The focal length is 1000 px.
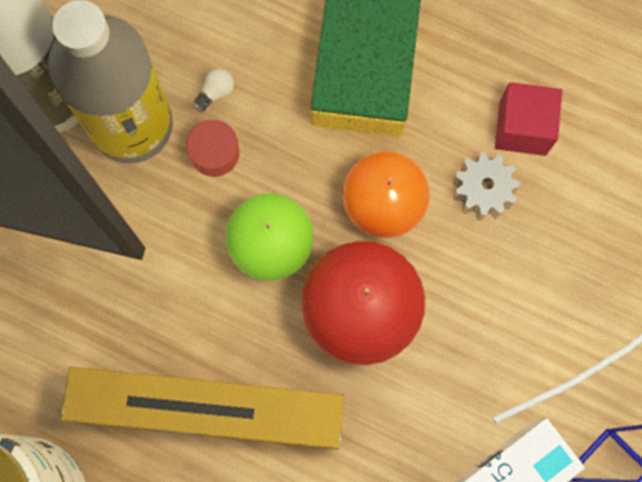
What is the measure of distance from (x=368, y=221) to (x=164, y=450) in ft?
0.69

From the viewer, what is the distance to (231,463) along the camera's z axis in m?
0.69

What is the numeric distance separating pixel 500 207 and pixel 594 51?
0.503ft

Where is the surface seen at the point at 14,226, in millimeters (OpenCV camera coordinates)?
(-177, -8, 580)

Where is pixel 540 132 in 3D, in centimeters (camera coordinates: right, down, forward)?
(15.5, -7.7, 70.7)

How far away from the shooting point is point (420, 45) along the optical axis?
76.2 cm

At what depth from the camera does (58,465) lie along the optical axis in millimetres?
631

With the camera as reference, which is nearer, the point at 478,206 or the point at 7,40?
the point at 7,40

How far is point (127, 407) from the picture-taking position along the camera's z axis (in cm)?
65.7

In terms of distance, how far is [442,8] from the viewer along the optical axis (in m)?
0.77

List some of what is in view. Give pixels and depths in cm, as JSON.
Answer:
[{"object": "cylinder", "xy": [213, 147], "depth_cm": 72.0}, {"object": "box", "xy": [203, 407], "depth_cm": 65.7}, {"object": "bulb", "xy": [213, 89], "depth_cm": 73.3}, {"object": "cube", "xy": [528, 119], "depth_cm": 70.9}]

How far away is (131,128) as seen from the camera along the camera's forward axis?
0.67 m

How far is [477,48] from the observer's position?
0.76 m

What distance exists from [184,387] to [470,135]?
11.05 inches

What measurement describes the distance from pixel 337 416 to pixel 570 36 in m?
0.34

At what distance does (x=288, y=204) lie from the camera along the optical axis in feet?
2.24
